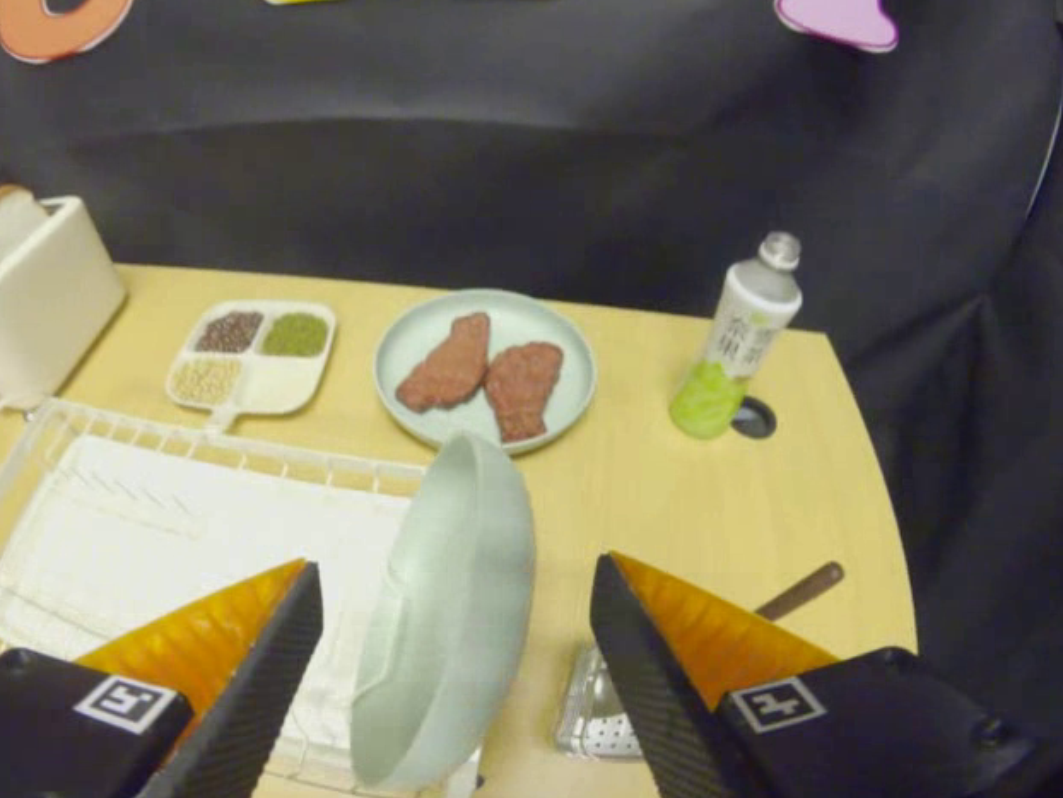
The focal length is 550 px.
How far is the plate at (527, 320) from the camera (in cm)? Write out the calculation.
True span ≈ 20.5 cm
Edge pixels: (374, 360), (596, 380)
Apparent span = √((596 - 374)² + (380 - 360)²) = 223 px
Distance from the camera = focal length × true span / apparent span = 550 × 20.5 / 223 = 50.6 cm
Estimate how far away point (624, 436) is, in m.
0.460
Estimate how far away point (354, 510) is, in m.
0.381
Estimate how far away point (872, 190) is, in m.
0.526
